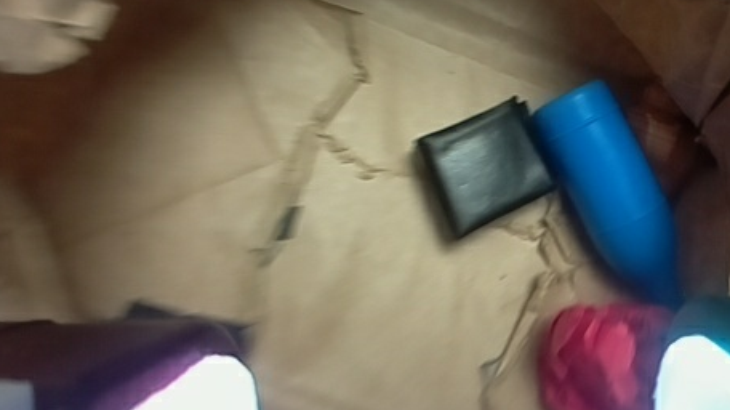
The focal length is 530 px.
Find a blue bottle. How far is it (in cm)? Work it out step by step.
Position in the image: (615, 188)
Opposite edges: (579, 221), (659, 181)
Size in the image = √((659 - 579)² + (221 - 181)²) = 89 px
Physical size ≈ 4.0 cm
Distance from the camera = focal length × physical size / size in the image = 530 × 4.0 / 89 = 23.8 cm
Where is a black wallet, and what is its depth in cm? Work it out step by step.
Position in the image: (484, 167)
Opposite edges: (432, 192), (536, 145)
Size in the image = √((536 - 432)² + (192 - 145)²) = 114 px
Physical size ≈ 5.5 cm
Distance from the camera = focal length × physical size / size in the image = 530 × 5.5 / 114 = 25.6 cm
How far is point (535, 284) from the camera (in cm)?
26.1
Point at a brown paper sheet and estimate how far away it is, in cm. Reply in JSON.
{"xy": [266, 239], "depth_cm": 23.8}
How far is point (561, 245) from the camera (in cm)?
26.6
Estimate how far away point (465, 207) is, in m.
0.237
